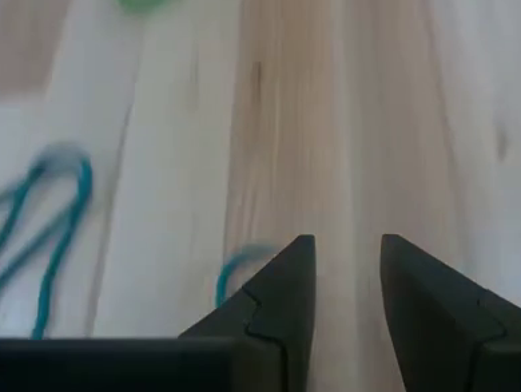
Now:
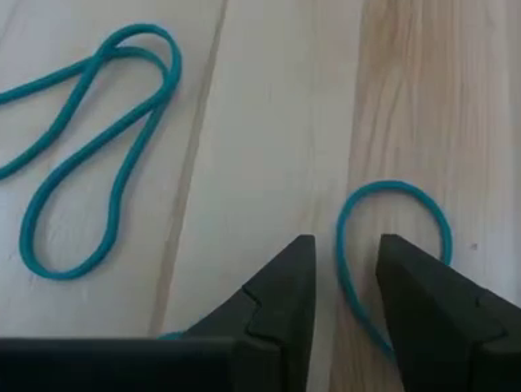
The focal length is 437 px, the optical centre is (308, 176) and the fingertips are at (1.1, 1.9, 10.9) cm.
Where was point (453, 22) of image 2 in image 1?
[304, 105]
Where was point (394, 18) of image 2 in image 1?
[258, 108]
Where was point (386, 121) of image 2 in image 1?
[253, 194]
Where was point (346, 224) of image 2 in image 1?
[228, 283]
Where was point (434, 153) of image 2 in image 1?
[290, 215]
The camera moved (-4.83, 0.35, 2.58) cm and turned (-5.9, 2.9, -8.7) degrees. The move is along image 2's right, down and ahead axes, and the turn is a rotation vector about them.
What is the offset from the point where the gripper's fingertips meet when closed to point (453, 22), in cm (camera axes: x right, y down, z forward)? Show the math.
Same point in image 1: (304, 105)
Lens distortion: small
Without the rotation = (304, 105) rotated by (5.9, -2.9, 8.7) degrees = (296, 56)
Disparity in x = 296 - 453 = -157 px
Pixels from centre = 296 - 308 = -12 px
Depth = (focal length * move right - pixels from centre * move ahead) / disparity = (437 * (-4.83) - (-12) * 2.58) / (-157) = (-2110.71 - (-30.96)) / (-157) = -2079.75 / (-157) = 13.2 cm
Right of the camera = (x - centre x) * depth / focal length = (453 - 308) * 13.2 / 437 = 4.4 cm
Down from the camera = (y - centre y) * depth / focal length = (22 - 176) * 13.2 / 437 = -4.7 cm
From the fingertips = (right, down, depth) - fingertips = (4.4, -4.7, 13.2) - (1.1, 1.9, 10.9) = (3.3, -6.6, 2.3) cm
Between the fingers? no
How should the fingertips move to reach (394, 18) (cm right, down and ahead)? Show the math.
Same point in image 1: (258, 108)
Lens distortion: small
Without the rotation = (258, 108) rotated by (5.9, -2.9, 8.7) degrees = (249, 52)
Disparity in x = 249 - 394 = -145 px
Pixels from centre = 249 - 308 = -59 px
Depth = (focal length * move right - pixels from centre * move ahead) / disparity = (437 * (-4.83) - (-59) * 2.58) / (-145) = (-2110.71 - (-152.22)) / (-145) = -1958.49 / (-145) = 13.5 cm
Right of the camera = (x - centre x) * depth / focal length = (394 - 308) * 13.5 / 437 = 2.7 cm
Down from the camera = (y - centre y) * depth / focal length = (18 - 176) * 13.5 / 437 = -4.9 cm
From the fingertips = (right, down, depth) - fingertips = (2.7, -4.9, 13.5) - (1.1, 1.9, 10.9) = (1.6, -6.8, 2.6) cm
Between the fingers? no
